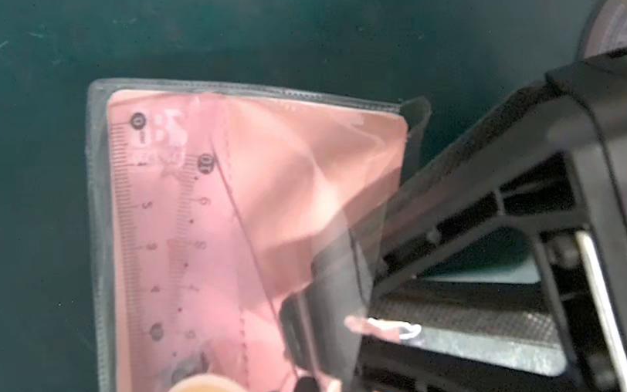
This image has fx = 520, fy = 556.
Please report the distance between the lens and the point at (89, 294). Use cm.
14.5
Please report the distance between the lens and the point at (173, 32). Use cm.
14.7
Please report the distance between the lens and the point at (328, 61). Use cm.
15.4
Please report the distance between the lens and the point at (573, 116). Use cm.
9.0
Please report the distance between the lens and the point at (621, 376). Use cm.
9.2
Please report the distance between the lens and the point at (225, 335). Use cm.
12.5
